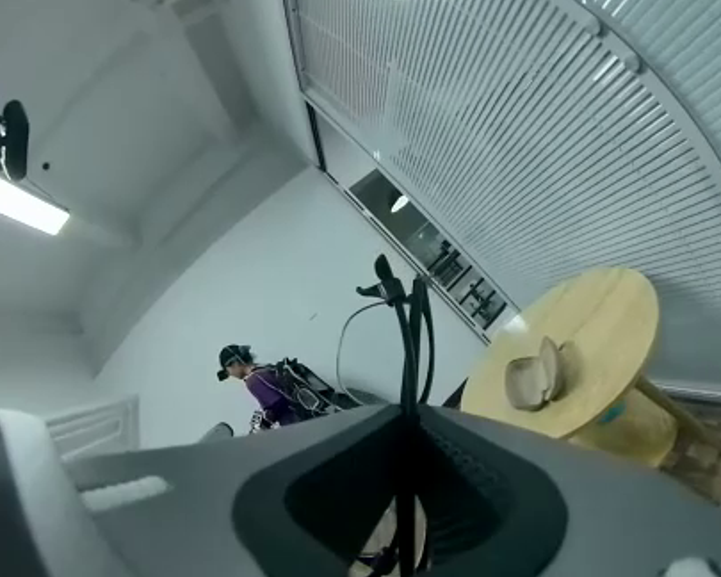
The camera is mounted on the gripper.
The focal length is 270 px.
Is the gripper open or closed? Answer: It can't be clearly told.
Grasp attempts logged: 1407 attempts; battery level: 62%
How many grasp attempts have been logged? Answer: 1407 grasp attempts have been logged.
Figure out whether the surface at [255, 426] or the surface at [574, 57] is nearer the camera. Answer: The surface at [574, 57]
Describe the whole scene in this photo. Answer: The view is tilted and shows an indoor room with white walls, large slatted blinds and a bright ceiling light. A person in a purple top, with dark gear on their head and back, is in the background. A round pale wooden surface is on the right, and a dark grey device fills the bottom of the view.
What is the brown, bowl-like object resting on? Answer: It is resting on the round, pale wooden tabletop.
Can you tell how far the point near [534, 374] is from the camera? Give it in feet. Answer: 1.6 ft
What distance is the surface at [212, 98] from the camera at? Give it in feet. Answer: 6.7 ft
